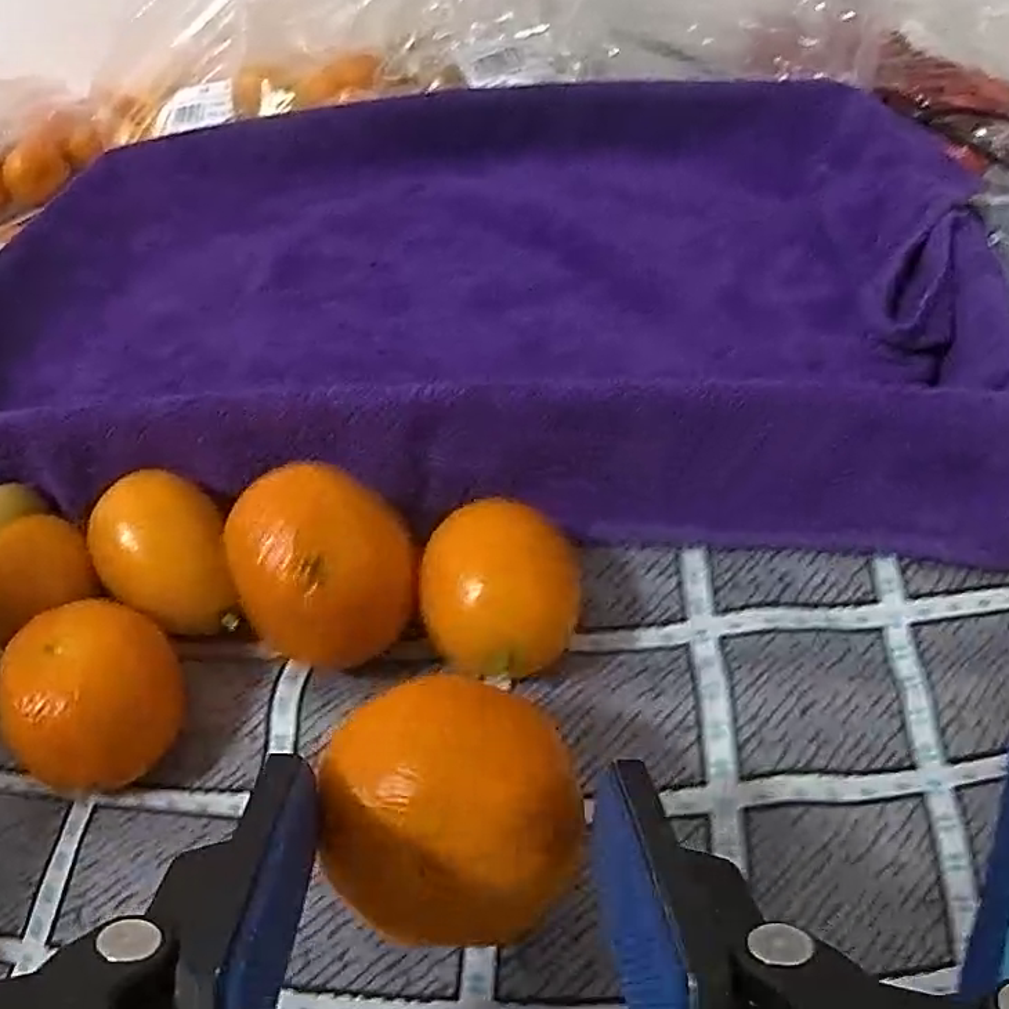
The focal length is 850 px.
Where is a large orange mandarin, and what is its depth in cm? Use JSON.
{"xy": [454, 831], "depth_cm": 10.8}
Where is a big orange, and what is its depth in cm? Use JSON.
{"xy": [93, 700], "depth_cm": 14.8}
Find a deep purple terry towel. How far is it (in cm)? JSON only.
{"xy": [653, 313], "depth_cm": 23.6}
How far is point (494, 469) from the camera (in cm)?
17.8
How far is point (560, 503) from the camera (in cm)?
18.0
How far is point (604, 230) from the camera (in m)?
0.271
